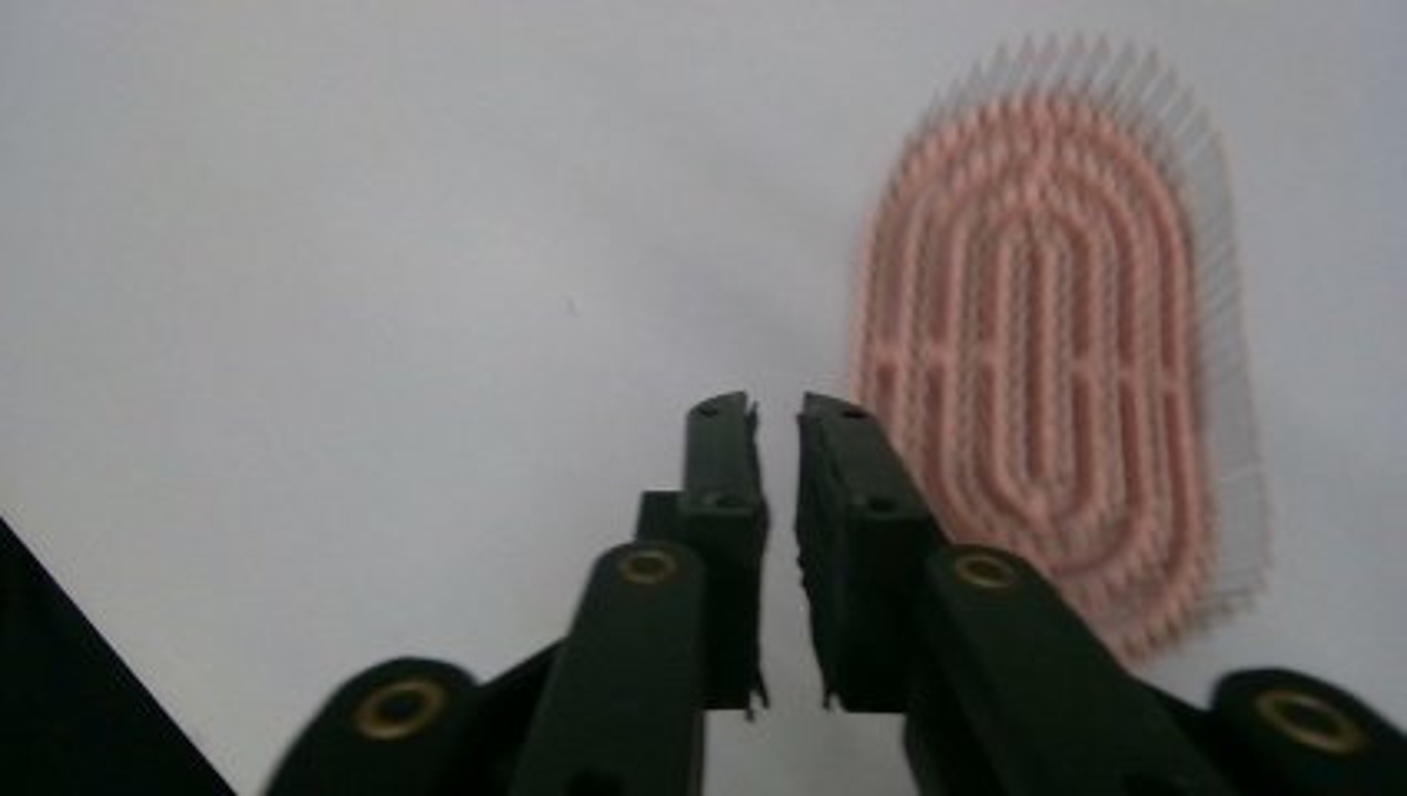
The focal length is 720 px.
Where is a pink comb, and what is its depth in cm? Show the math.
Position in the image: (1053, 389)
Opposite edges: (853, 380), (1238, 333)
Span in the image = sqrt((1238 - 853)^2 + (380 - 333)^2) = 388 px
True span: about 8.5 cm
Distance from the camera = focal length * true span / span in the image = 720 * 8.5 / 388 = 15.8 cm
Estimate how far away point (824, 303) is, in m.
0.17
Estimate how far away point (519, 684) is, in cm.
6.1
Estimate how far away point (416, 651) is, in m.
0.15
